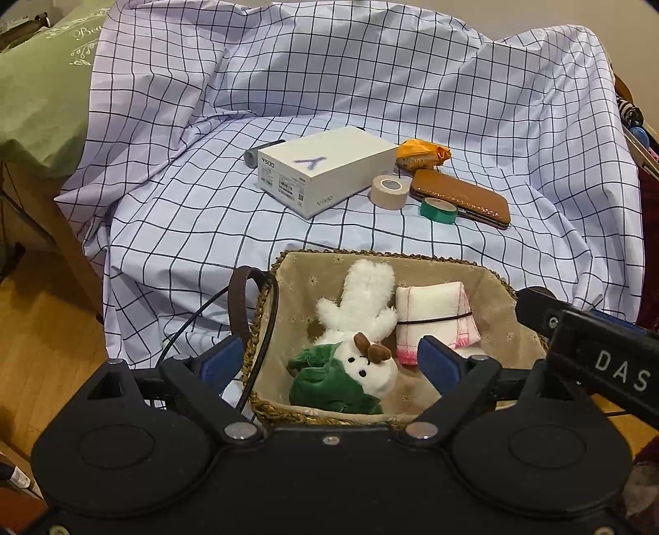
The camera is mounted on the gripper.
In this image, is the point at (169, 303) over 5 inches away from the camera? Reply YES or NO.
YES
Between the point at (177, 73) and the point at (147, 347), how far is it in inches? Just the number.
16.9
Compare the depth of the point at (177, 73) and the point at (125, 388). Which is farther?
point at (177, 73)
Compare the depth of the point at (147, 347) and the point at (427, 89); which is closer to the camera?
point at (147, 347)
What's the depth to the point at (393, 47) in inches? Just the number.
18.6
What's the range from the camera to the point at (529, 134) in inches? Just the number.
18.9
